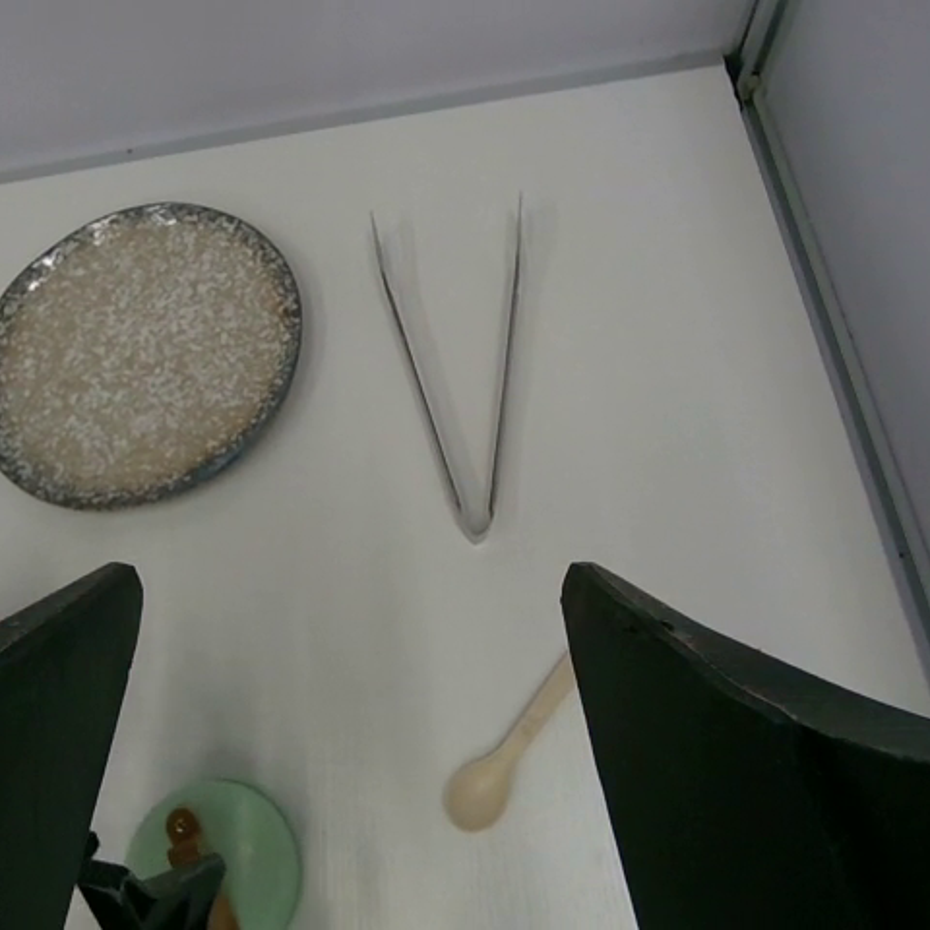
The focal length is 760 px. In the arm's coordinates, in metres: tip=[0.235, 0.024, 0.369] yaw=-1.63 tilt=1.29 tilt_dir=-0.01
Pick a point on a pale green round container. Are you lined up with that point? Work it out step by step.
Pale green round container: pixel (245, 828)
Going straight down, the gripper lands at: (444, 732)
Gap right in the picture: about -0.123 m
Gap up in the picture: about -0.056 m
Picture right, in the arm's axes = (cos(yaw), sin(yaw)) = (cos(-1.63), sin(-1.63)) = (-0.059, -0.998)
Picture up, in the arm's axes = (-sin(yaw), cos(yaw)) = (0.998, -0.059)
Move = gap right * picture right + gap up * picture up = -0.123 * (-0.059, -0.998) + (-0.056) * (0.998, -0.059) = (-0.049, 0.126) m
New position = tip + move = (0.235, 0.024) + (-0.049, 0.126) = (0.186, 0.150) m
Length of the move = sqrt((-0.049)^2 + 0.126^2) = 0.135 m
Lined up (within 0.02 m)? 0.135 >= 0.02, so no
